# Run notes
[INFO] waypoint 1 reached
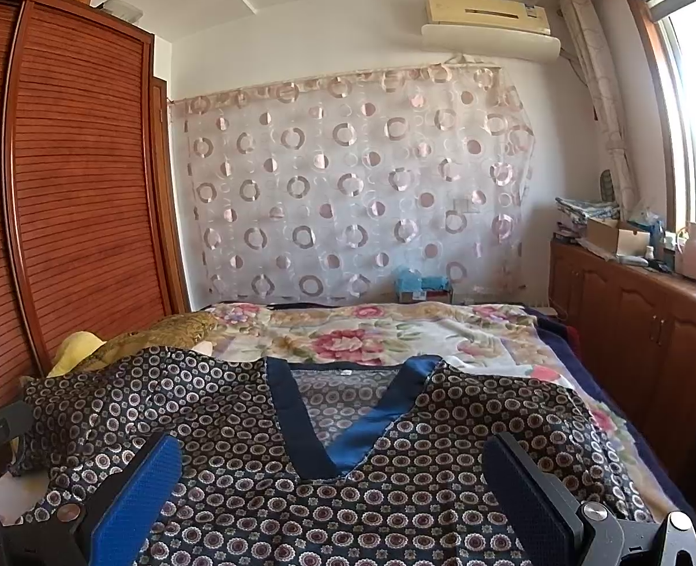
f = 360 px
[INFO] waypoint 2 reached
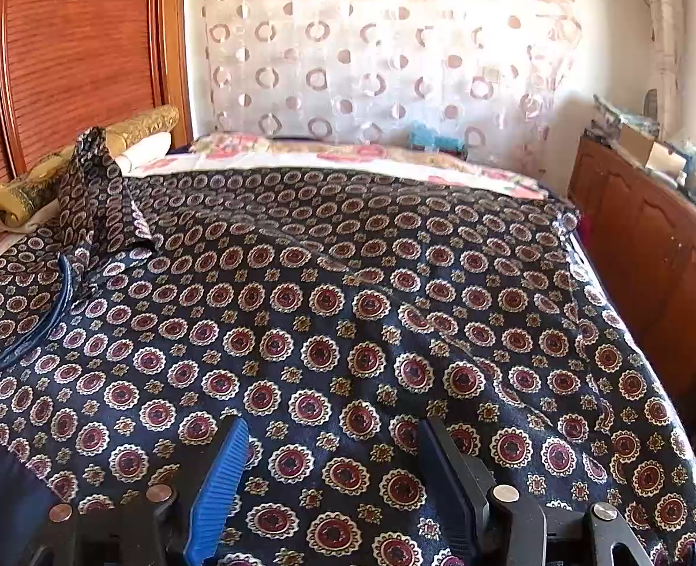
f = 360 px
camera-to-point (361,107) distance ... 1.93m
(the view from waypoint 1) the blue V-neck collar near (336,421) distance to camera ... 0.35m
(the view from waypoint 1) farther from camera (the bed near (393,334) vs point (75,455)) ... the bed near (393,334)
